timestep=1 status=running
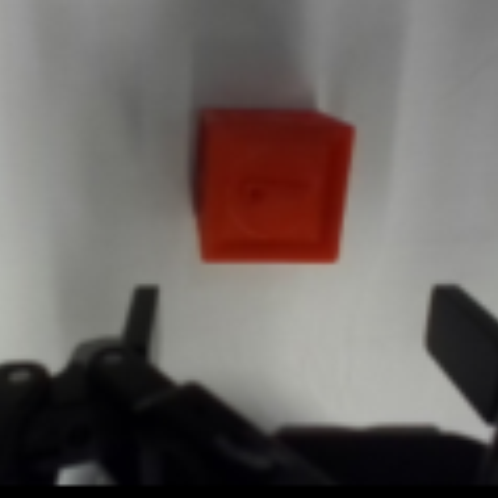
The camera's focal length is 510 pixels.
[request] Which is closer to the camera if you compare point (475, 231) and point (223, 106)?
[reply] point (223, 106)
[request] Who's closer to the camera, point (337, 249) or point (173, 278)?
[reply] point (337, 249)
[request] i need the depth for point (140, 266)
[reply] 24.9 cm
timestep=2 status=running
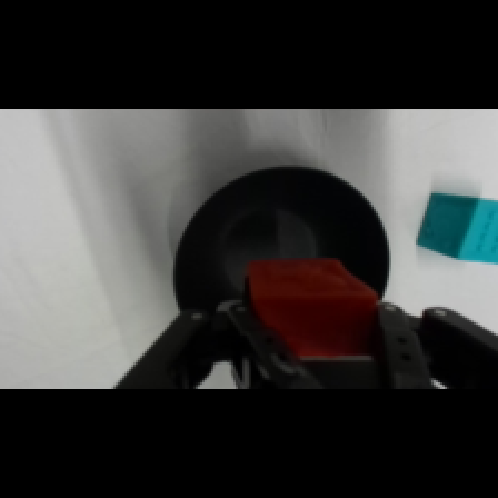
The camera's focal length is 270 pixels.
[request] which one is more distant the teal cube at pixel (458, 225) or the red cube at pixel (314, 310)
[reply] the teal cube
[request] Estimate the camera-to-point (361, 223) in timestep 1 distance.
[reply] 25.5 cm
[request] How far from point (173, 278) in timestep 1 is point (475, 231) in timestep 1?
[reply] 15.3 cm
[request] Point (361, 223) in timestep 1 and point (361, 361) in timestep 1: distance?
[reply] 7.8 cm
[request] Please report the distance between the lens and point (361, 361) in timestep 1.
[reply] 28.2 cm
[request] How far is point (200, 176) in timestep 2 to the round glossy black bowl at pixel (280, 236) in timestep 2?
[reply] 9.4 cm
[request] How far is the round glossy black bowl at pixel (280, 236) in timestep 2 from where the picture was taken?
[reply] 26.1 cm
